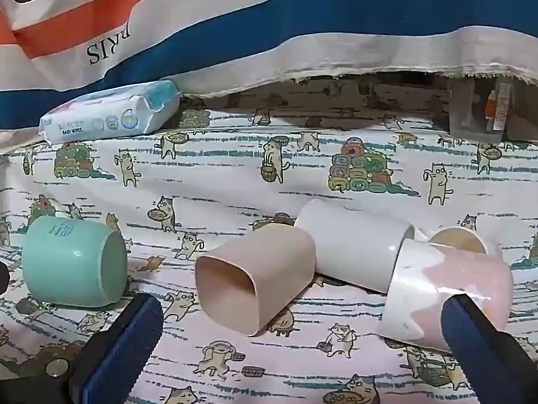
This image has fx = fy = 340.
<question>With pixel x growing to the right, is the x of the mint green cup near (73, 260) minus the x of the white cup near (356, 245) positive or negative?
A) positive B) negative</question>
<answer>B</answer>
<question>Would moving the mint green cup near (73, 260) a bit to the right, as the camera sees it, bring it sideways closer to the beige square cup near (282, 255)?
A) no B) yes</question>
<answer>B</answer>
